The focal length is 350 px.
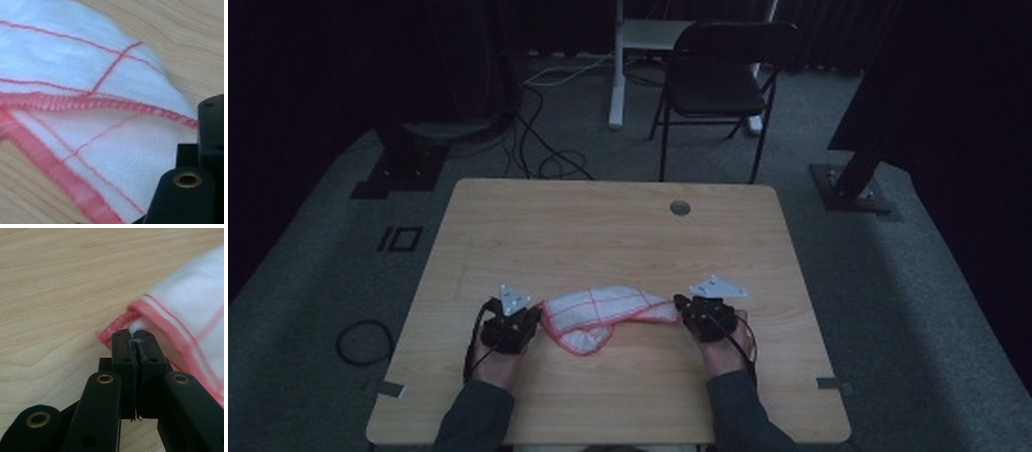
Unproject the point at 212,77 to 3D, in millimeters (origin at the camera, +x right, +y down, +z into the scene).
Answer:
(58, -20, 196)

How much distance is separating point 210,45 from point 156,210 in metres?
0.167

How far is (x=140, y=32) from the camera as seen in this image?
0.229 meters

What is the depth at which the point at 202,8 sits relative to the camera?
232mm

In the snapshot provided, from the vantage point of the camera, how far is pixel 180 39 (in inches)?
8.62

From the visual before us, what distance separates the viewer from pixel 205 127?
8.6cm

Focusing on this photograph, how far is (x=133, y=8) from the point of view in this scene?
0.245m

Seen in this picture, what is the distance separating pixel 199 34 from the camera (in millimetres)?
218

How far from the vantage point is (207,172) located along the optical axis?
0.073 meters

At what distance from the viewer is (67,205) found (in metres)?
0.170

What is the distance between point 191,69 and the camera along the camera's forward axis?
20.3cm

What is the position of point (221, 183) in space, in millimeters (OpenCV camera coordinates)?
(25, 16, 76)

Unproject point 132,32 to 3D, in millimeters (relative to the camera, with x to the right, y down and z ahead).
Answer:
(14, -52, 231)
